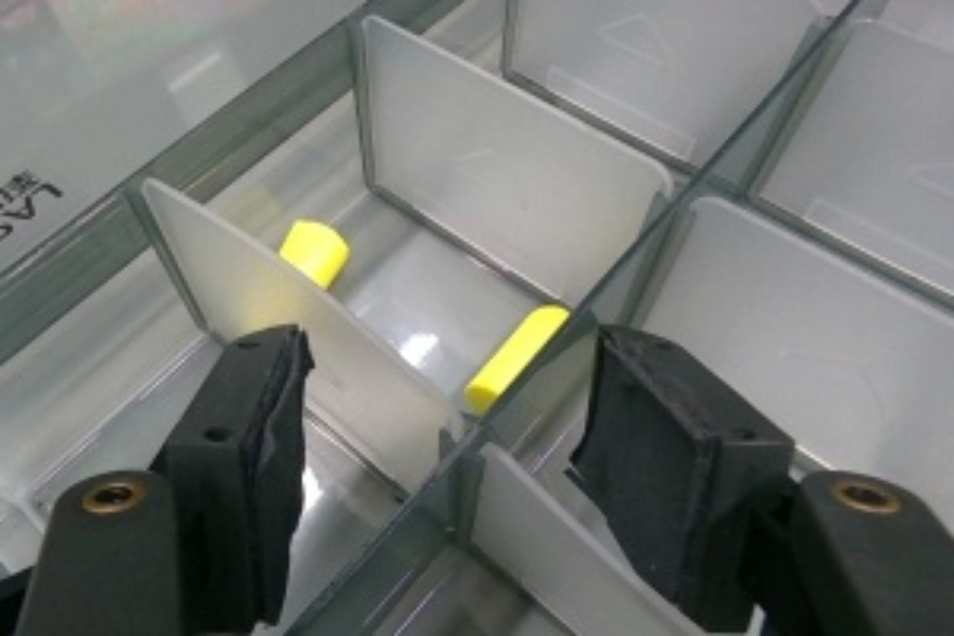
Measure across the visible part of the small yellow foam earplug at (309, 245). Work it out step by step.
True size ≈ 1.3 cm
Edges: (289, 230), (343, 270)
Size in pixels = √((343 - 289)² + (270 - 230)²) = 67 px
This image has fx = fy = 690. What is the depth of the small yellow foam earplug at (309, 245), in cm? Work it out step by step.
Distance = focal length × true size / size in pixels = 690 × 1.3 / 67 = 13.4 cm
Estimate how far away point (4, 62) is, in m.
0.18
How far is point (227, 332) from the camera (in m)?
0.13
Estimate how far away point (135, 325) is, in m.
0.14
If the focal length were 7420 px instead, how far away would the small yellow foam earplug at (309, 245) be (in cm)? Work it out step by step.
Distance = focal length × true size / size in pixels = 7420 × 1.3 / 67 = 144.0 cm
